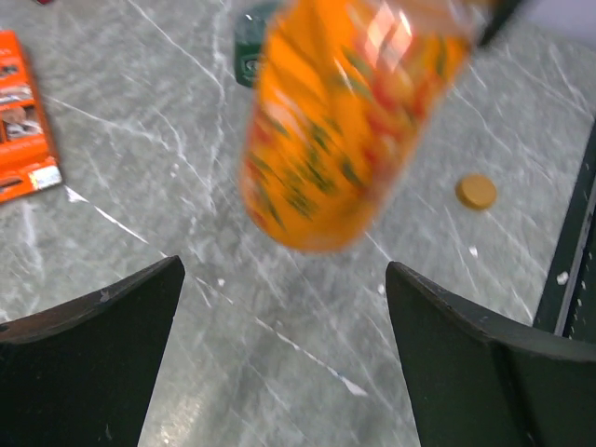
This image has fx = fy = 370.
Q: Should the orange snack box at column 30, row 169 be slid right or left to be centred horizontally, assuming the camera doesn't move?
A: right
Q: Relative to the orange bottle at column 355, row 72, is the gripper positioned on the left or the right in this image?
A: left
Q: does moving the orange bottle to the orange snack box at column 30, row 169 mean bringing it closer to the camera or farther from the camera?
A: farther
